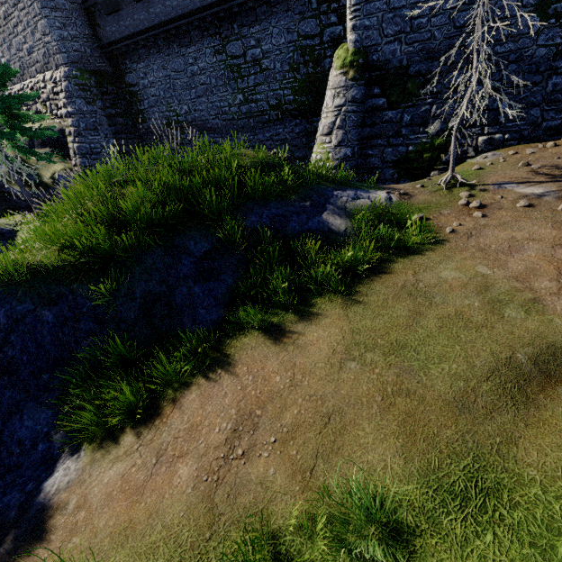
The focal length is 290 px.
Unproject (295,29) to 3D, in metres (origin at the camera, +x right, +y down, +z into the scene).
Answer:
(0.83, -13.97, 16.04)

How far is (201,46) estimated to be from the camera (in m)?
18.8

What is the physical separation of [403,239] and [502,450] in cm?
525

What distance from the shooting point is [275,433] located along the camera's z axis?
4558 millimetres

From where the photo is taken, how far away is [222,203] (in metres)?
7.70

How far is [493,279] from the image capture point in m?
6.07

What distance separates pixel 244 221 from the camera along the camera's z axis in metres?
7.96

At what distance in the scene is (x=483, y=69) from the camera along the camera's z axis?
26.4ft

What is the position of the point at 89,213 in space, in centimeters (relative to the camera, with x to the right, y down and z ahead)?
(-490, -172, 738)

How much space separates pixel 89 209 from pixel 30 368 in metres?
3.74

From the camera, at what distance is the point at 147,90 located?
2231 cm

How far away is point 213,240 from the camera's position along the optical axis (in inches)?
297

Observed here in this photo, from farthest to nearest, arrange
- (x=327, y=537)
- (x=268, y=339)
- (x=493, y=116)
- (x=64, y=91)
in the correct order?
(x=64, y=91) > (x=493, y=116) > (x=268, y=339) > (x=327, y=537)

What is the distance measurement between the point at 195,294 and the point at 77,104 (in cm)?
2250

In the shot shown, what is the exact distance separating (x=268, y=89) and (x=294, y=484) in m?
20.8

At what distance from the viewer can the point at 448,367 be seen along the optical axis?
15.4ft

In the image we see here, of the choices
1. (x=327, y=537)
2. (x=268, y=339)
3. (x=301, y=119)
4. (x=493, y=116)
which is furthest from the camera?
(x=301, y=119)

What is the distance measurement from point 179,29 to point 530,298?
2422cm

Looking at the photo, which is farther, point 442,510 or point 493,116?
point 493,116

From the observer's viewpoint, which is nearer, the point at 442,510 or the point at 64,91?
the point at 442,510

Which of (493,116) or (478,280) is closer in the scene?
(478,280)

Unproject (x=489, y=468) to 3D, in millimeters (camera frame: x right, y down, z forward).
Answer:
(2572, 2316, 3555)

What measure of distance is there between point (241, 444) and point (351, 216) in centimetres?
673
